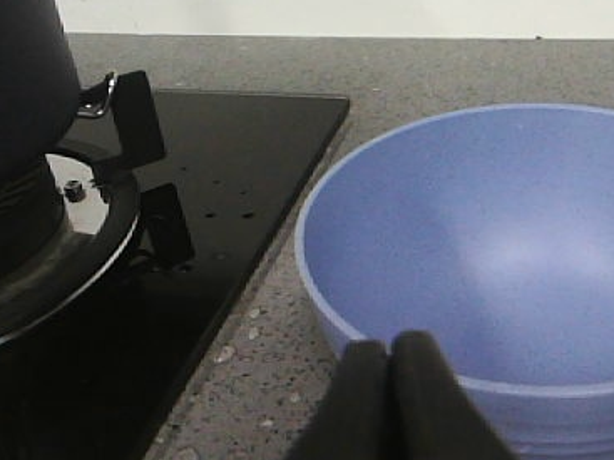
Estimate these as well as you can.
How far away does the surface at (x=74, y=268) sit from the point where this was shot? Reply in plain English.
36.4 cm or so.
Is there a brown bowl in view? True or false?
False
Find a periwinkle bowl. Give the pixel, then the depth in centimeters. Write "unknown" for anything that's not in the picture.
(x=546, y=268), 31.4 cm
